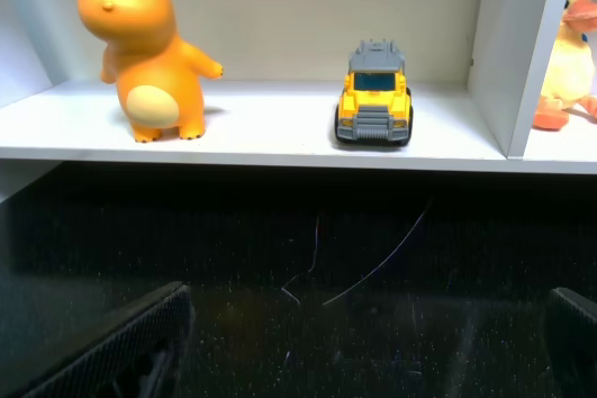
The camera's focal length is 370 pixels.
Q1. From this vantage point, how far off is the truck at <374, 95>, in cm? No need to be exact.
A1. 28 cm

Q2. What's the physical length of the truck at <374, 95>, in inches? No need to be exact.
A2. 3 in

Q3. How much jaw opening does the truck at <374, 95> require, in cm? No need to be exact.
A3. 5 cm

